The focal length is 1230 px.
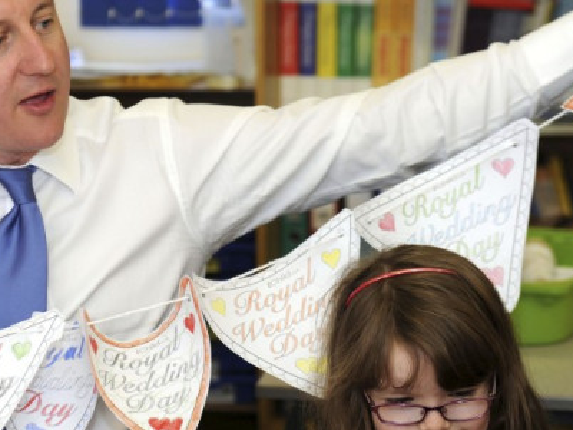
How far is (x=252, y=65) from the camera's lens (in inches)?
155

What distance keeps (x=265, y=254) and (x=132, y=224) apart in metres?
1.98

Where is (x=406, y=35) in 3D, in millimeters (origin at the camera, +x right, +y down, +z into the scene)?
(364, -548, 3789)

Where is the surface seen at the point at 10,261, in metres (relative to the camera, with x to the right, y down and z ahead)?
(-0.37, 0.06, 1.65)

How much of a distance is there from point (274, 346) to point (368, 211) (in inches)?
9.4

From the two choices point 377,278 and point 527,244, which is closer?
point 377,278

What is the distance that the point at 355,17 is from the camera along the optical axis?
12.4 feet

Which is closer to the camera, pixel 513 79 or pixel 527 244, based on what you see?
pixel 513 79

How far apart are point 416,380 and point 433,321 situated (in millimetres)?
75

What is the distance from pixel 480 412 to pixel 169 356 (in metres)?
0.41

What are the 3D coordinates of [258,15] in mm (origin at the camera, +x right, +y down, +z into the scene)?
(-81, -577, 3572)

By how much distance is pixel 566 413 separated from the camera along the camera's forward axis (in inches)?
80.5

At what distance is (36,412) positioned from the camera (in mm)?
1602

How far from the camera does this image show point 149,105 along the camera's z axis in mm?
1845

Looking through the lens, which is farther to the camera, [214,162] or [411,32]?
[411,32]

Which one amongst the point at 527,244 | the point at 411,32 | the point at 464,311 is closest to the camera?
the point at 464,311

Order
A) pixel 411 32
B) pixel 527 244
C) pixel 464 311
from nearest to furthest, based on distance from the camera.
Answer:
pixel 464 311 → pixel 527 244 → pixel 411 32

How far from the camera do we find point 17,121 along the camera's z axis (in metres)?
1.64

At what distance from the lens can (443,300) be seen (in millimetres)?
1534

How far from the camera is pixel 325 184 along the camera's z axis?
5.88 feet

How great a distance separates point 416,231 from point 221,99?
208 cm

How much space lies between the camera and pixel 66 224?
1726mm

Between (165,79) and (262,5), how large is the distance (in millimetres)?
402
